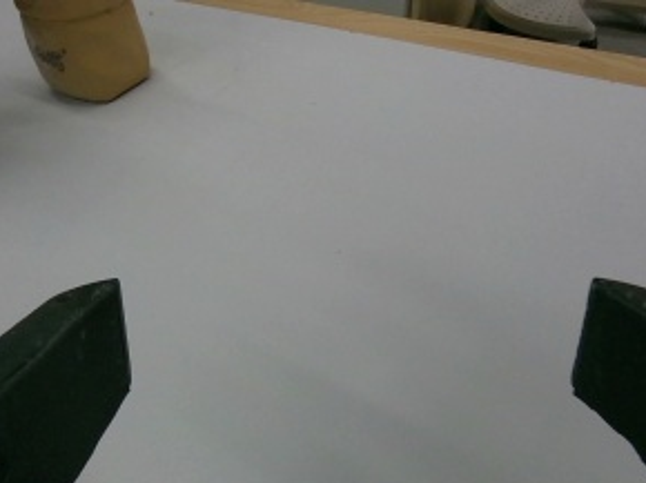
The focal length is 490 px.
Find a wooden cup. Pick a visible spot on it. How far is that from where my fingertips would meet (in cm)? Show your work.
Where the fingertips would meet: at (344, 294), depth ~ 11.2 cm
Wooden cup: at (81, 43), depth ~ 31.6 cm
Forward = object depth - fingertip depth = 31.6 - 11.2 = 20.4 cm
Right of the fingertips ~ -15.7 cm
Down from the fingertips ~ -15.3 cm
Straight-line distance = sqrt(forward**2 + right**2 + down**2) = sqrt(20.4**2 + (-15.7)**2 + (-15.3)**2) = 29.9 cm
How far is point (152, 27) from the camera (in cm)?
44.0
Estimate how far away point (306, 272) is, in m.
0.223
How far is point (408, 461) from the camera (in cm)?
16.2
